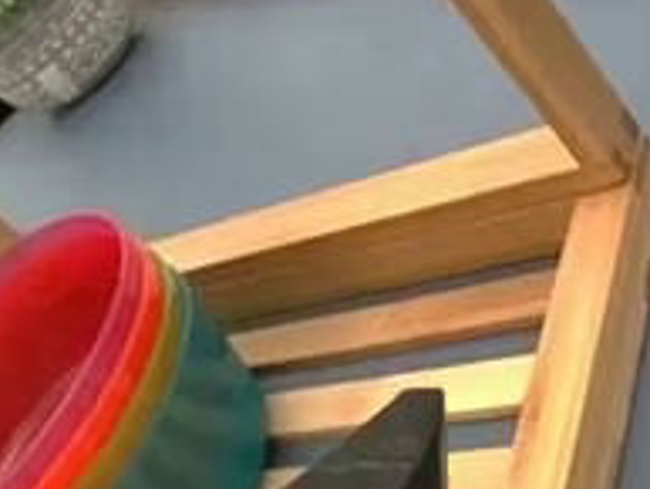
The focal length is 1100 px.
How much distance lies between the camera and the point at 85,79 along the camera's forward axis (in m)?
0.635

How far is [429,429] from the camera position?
0.095 metres

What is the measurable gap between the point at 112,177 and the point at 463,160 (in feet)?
0.933

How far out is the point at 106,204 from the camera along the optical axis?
0.536 m

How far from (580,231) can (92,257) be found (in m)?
0.147

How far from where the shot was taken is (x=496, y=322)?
0.289m

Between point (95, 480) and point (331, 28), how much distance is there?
11.05 inches

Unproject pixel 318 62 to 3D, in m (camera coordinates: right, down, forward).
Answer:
(-0.001, -0.080, 0.486)

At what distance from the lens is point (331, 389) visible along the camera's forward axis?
317 mm

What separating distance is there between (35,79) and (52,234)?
30.6cm

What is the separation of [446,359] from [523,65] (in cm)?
8.6

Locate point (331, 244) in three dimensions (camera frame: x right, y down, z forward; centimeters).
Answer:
(0.3, 0.0, 32.9)

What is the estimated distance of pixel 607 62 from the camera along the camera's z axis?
0.354m

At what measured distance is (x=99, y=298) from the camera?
1.128 ft

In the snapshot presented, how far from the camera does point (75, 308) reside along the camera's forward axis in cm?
35.0

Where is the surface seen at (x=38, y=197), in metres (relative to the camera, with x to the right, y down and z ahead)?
(-0.147, -0.025, 0.604)

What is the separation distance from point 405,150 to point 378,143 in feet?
0.057

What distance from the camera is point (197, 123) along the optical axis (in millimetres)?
528
